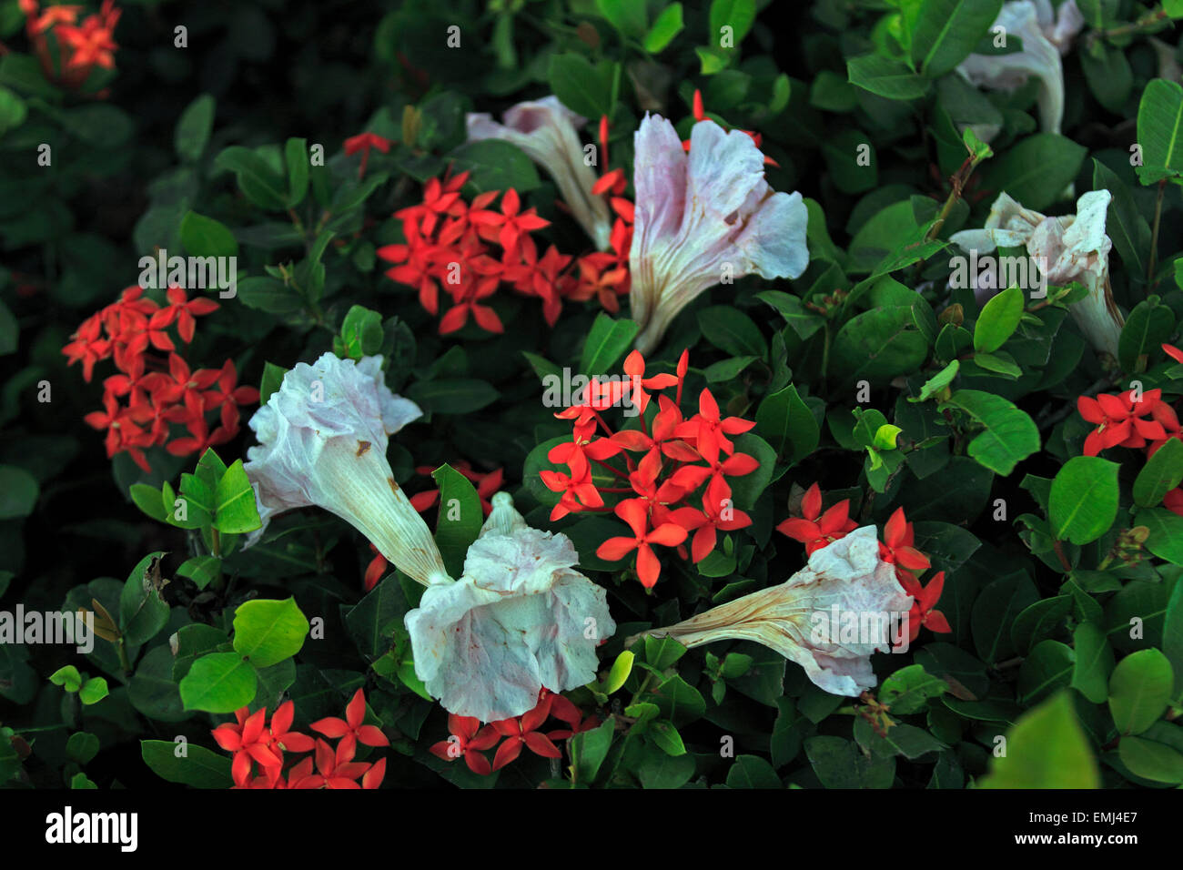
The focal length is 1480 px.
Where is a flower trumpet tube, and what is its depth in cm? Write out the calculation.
Location: (814, 616)
Edge pixels: (625, 644), (911, 599)
Apparent size = √((911 − 625)² + (644 − 599)²) = 290 px
Physical size ≈ 8.1 cm
Distance from the camera = focal length × physical size / apparent size = 1480 × 8.1 / 290 = 41.3 cm
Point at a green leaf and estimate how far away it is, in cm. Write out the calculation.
Location: (1045, 751)
Edge pixels: (978, 787), (1083, 731)
Apparent size = √((1083 − 978)² + (787 − 731)²) = 119 px
Physical size ≈ 2.3 cm
Distance from the camera = focal length × physical size / apparent size = 1480 × 2.3 / 119 = 28.6 cm
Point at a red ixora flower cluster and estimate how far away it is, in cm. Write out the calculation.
Location: (496, 257)
Edge pixels: (379, 247), (626, 274)
Apparent size = √((626 − 379)² + (274 − 247)²) = 248 px
Physical size ≈ 8.4 cm
Distance from the camera = focal length × physical size / apparent size = 1480 × 8.4 / 248 = 50.1 cm
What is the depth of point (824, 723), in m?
0.433
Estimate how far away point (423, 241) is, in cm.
49.9
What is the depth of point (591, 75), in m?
0.520
